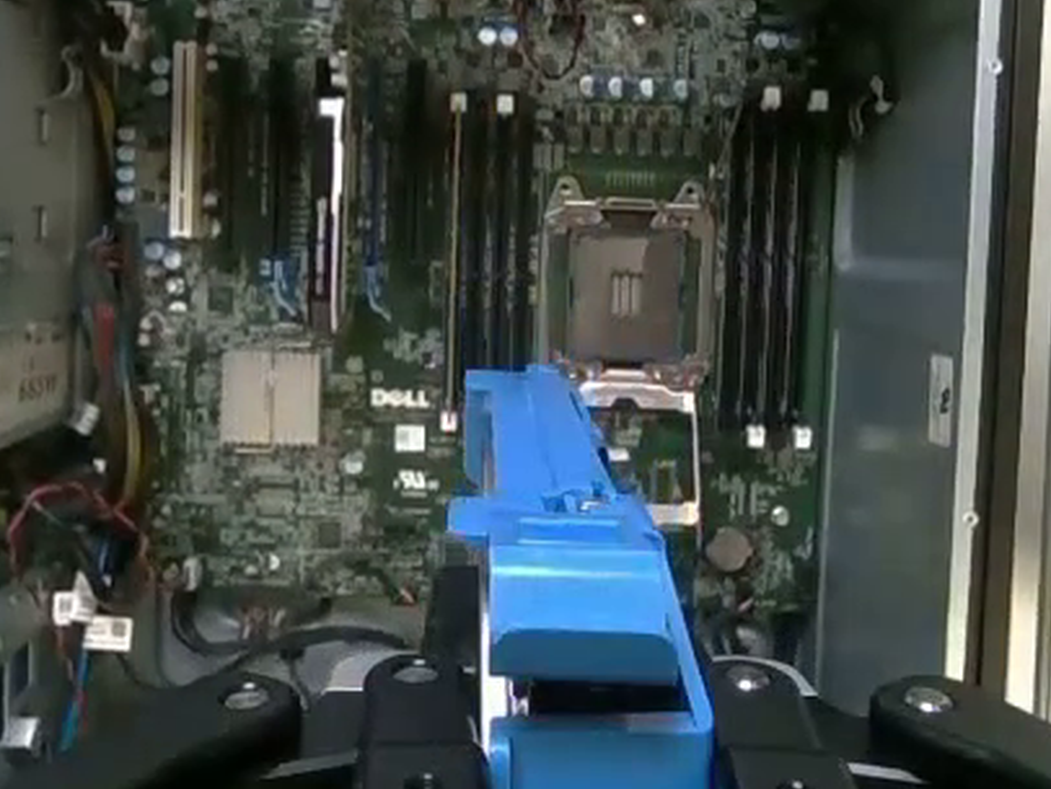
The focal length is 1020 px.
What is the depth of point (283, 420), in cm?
45.6
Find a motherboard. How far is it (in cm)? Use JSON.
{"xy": [399, 179], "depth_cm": 45.3}
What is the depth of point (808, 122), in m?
0.45
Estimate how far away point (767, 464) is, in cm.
46.2
